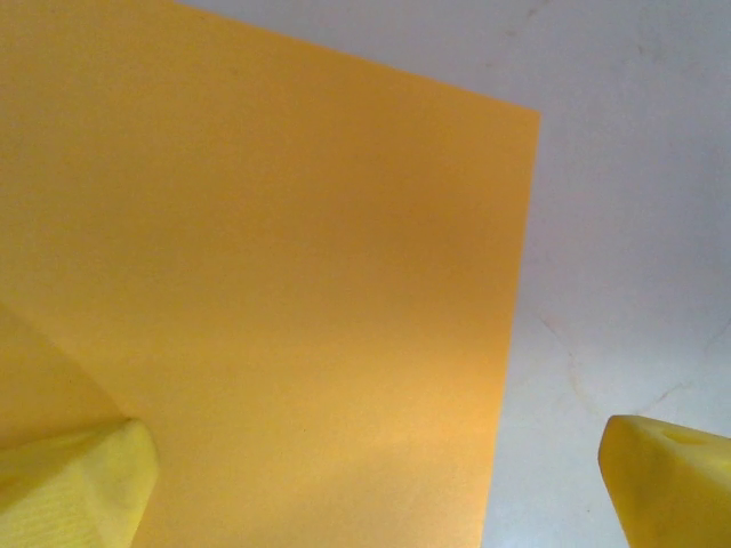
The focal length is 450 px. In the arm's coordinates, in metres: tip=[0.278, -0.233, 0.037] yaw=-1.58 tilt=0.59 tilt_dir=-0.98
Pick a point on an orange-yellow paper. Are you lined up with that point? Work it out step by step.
Orange-yellow paper: at (263, 227)
Where the gripper would land: (331, 403)
Offset right in the picture ~ -0.015 m
Offset up in the picture ~ 0.045 m
Picture right, in the arm's axes = (cos(yaw), sin(yaw)) = (cos(-1.58), sin(-1.58)) = (-0.009, -1.000)
Picture up, in the arm's axes = (-sin(yaw), cos(yaw)) = (1.000, -0.009)
Move = offset right * picture right + offset up * picture up = -0.015 * (-0.009, -1.000) + 0.045 * (1.000, -0.009) = (0.045, 0.015) m
New position = tip + move = (0.278, -0.233) + (0.045, 0.015) = (0.323, -0.218) m
Length of the move = sqrt(0.045**2 + 0.015**2) = 0.047 m
Lined up (within 0.02 m)? 0.047 >= 0.02, so no
